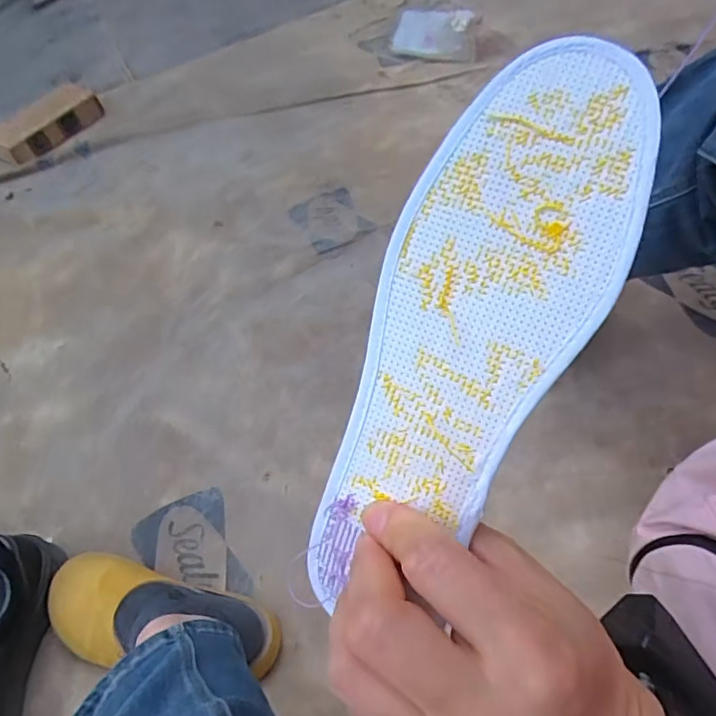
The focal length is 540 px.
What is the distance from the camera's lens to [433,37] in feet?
3.93

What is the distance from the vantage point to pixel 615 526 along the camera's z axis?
0.59 meters

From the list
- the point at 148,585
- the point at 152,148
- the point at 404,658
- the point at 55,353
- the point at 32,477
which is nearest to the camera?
the point at 404,658

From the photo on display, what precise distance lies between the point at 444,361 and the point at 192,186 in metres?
1.12

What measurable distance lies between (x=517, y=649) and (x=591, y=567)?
0.48 metres

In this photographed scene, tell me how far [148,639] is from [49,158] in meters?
1.21

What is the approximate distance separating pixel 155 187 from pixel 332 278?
55.7 centimetres

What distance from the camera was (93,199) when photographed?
1160mm

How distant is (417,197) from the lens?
201 mm

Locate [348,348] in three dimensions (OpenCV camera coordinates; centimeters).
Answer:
(-1.3, -1.4, 77.4)

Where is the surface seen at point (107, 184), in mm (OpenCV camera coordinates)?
(-547, -380, 1197)

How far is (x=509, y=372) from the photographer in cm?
19.0

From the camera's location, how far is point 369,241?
0.90m

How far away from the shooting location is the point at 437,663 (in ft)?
0.50

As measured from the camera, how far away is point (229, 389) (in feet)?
2.54

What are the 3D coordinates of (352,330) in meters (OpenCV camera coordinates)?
(-0.007, -0.040, 0.788)

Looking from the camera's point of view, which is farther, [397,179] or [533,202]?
[397,179]

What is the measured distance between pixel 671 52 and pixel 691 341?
2.491ft

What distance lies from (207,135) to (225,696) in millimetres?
1131

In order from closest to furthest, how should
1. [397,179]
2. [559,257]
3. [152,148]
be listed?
[559,257] → [397,179] → [152,148]

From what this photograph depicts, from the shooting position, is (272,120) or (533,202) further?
(272,120)

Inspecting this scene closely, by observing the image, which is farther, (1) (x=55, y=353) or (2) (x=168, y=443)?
(1) (x=55, y=353)

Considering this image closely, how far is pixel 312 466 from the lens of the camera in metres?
0.68
